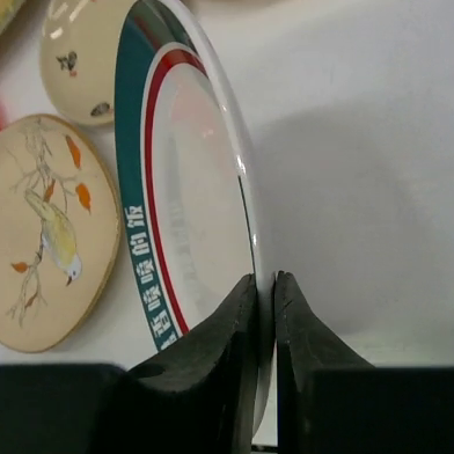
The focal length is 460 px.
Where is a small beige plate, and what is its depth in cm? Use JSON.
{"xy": [39, 219], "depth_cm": 41.9}
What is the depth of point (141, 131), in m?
0.243
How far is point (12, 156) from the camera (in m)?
0.428
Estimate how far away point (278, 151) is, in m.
0.328
